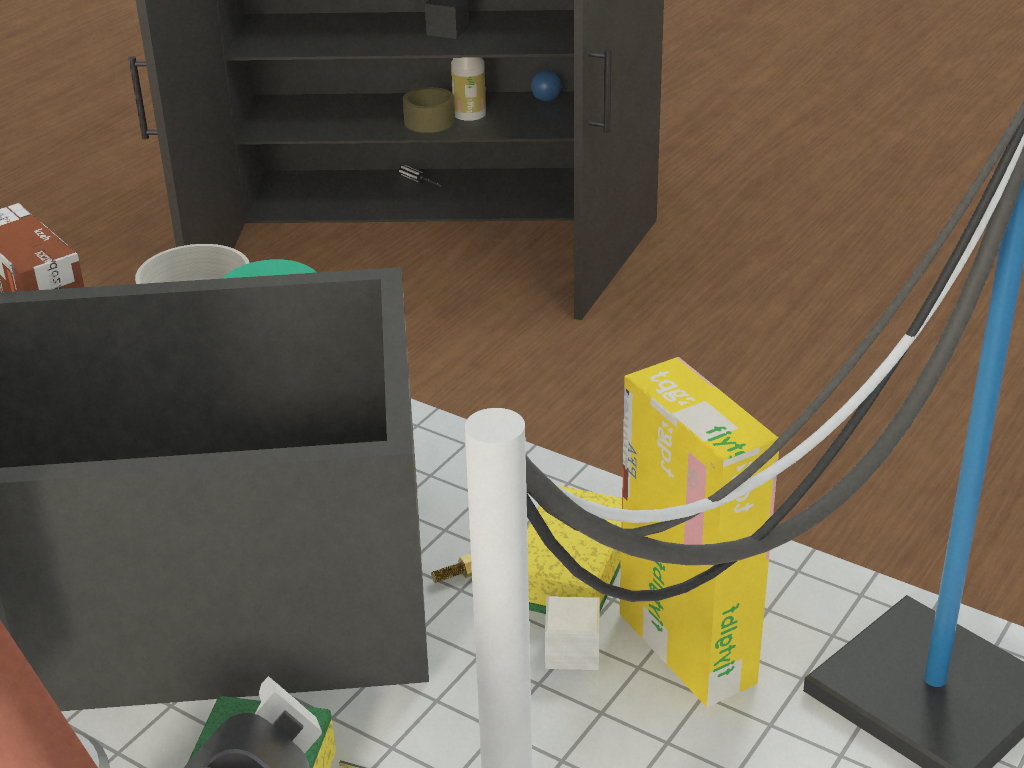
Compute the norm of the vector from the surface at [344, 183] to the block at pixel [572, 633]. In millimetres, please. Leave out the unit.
2240
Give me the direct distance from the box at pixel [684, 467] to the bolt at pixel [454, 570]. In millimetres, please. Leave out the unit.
216
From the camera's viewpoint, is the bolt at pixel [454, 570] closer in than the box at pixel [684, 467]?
No.
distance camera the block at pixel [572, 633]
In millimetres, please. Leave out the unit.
924
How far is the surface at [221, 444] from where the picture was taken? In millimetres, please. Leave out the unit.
1054
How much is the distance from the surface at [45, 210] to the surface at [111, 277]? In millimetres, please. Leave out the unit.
317
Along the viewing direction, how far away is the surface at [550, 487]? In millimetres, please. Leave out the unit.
553
